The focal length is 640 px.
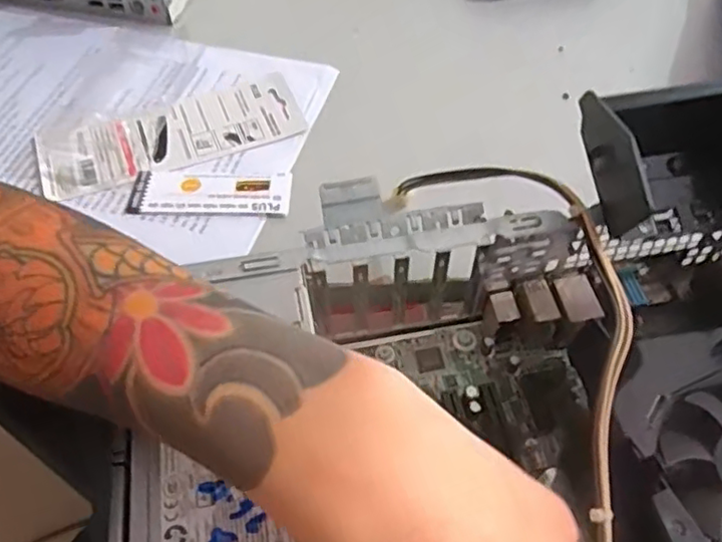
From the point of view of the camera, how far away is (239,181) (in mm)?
433

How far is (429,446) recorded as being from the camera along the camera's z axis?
0.18 metres

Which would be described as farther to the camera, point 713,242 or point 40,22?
point 40,22

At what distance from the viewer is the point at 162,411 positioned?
7.31 inches

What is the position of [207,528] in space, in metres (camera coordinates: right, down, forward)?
(-0.053, 0.088, 0.219)

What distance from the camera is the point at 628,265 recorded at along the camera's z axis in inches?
13.81

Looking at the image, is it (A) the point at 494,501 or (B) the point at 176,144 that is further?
(B) the point at 176,144

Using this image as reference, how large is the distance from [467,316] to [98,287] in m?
0.22

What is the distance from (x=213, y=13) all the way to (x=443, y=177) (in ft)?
1.17

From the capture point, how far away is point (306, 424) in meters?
0.18

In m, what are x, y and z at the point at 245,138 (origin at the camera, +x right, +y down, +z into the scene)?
(-0.084, -0.096, 0.464)

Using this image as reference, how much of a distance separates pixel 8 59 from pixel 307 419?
19.21 inches

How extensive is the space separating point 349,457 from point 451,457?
3.0 centimetres

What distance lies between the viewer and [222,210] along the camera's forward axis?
41.8 cm

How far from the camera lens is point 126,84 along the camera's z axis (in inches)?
19.59

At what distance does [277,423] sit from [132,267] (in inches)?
3.03

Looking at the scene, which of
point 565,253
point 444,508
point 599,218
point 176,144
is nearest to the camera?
point 444,508

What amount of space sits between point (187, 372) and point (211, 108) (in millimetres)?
338

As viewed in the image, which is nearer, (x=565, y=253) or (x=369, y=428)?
(x=369, y=428)

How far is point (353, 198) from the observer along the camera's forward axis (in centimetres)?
32.4

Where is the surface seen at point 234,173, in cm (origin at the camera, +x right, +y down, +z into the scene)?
(-8.7, -6.7, 44.0)

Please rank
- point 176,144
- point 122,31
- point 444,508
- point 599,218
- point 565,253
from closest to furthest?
point 444,508 < point 599,218 < point 565,253 < point 176,144 < point 122,31

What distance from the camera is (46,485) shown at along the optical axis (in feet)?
3.98
